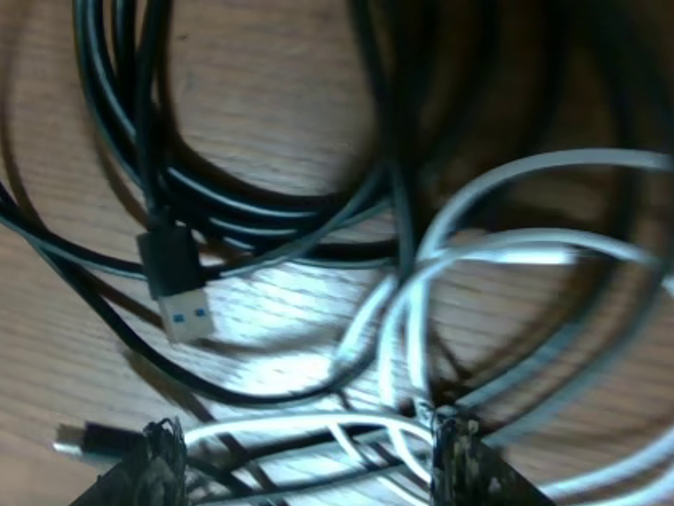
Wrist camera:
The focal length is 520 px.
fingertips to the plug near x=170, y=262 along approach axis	5.3 centimetres.
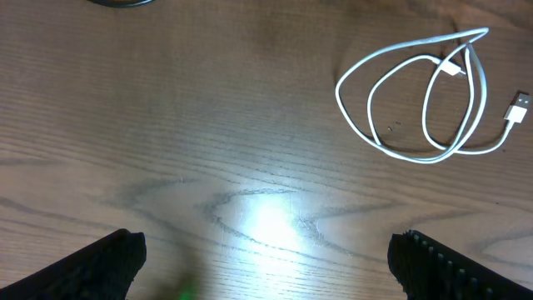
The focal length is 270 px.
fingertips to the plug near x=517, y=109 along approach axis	17.6 centimetres.
